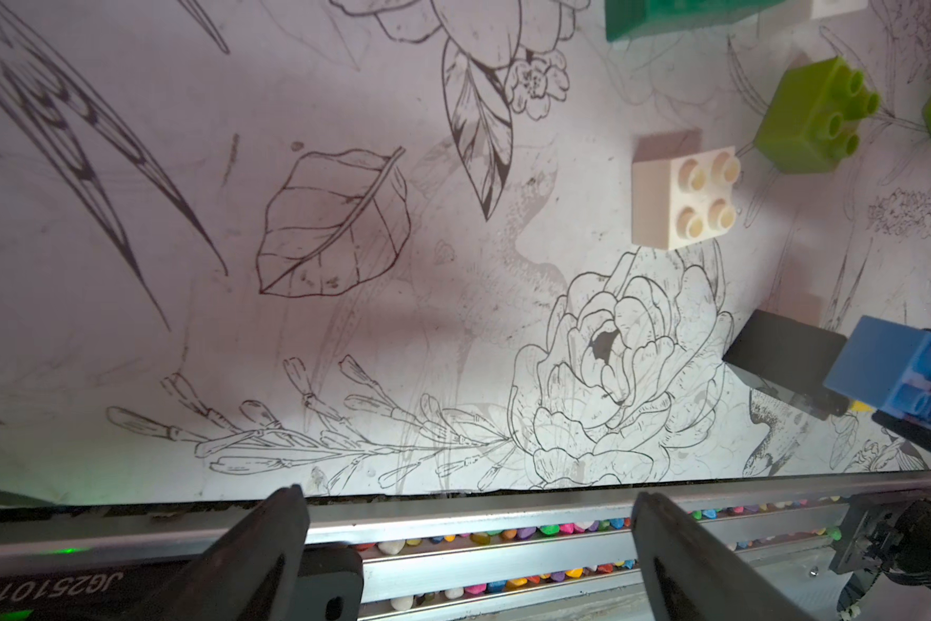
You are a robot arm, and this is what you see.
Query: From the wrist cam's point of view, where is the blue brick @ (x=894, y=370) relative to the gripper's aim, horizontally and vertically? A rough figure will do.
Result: Jog 16 centimetres right and 1 centimetre up.
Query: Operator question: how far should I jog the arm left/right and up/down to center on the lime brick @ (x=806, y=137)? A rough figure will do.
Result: It needs 14 centimetres right and 8 centimetres up.
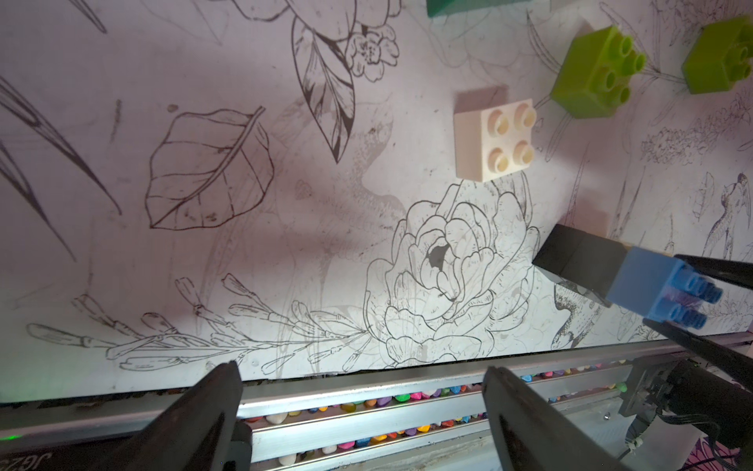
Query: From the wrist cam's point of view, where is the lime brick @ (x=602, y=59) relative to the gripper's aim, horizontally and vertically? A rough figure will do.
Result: Jog 12 centimetres right and 10 centimetres up.
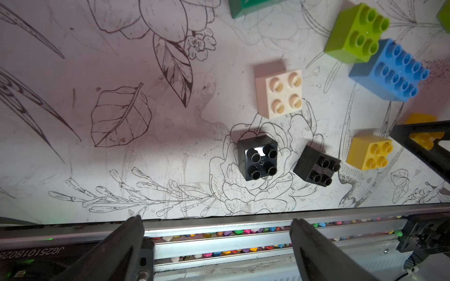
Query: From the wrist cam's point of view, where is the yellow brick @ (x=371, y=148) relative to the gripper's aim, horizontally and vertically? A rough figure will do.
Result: Jog 17 centimetres right and 0 centimetres up.
